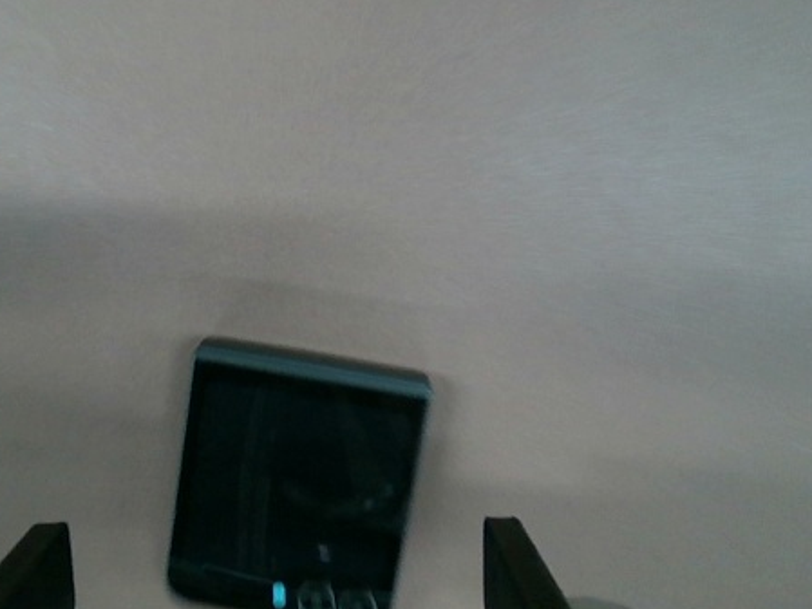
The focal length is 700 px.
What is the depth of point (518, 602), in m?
0.121
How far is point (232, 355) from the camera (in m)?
0.203
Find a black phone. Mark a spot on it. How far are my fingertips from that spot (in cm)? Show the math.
Where the fingertips would meet: at (278, 534), depth ≈ 16.4 cm
Black phone: at (302, 485), depth ≈ 20.5 cm
Ahead = object depth - fingertip depth = 20.5 - 16.4 = 4.1 cm
Right of the fingertips ≈ 0.5 cm
Down from the fingertips ≈ 0.0 cm
Straight-line distance = sqrt(ahead^2 + right^2 + down^2) = sqrt(4.1^2 + 0.5^2 + 0.0^2) = 4.1 cm
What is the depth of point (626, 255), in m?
0.205
